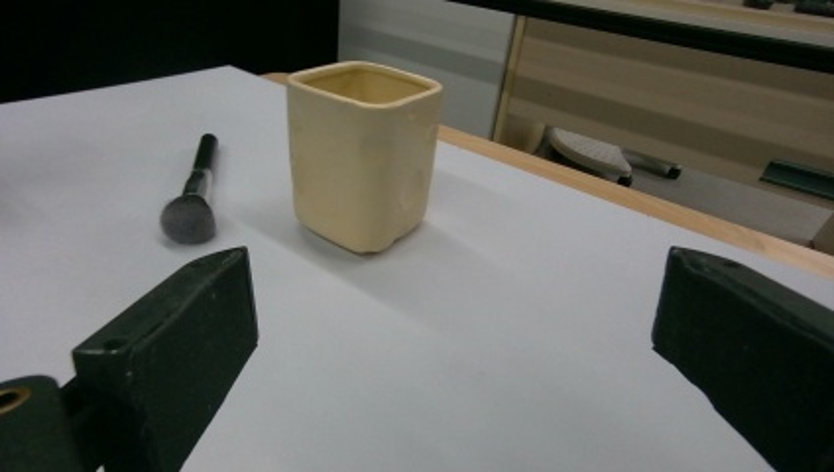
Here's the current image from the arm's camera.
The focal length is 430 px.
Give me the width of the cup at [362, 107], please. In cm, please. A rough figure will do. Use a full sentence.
The real width of the cup at [362, 107] is roughly 10 cm.
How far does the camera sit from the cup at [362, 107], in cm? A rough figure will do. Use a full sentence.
The cup at [362, 107] lies at roughly 23 cm from the camera.
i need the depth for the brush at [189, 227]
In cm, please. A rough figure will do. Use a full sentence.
The depth of the brush at [189, 227] is 29 cm.
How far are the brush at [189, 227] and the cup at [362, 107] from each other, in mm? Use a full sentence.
The straight-line distance between the brush at [189, 227] and the cup at [362, 107] is 149 mm.
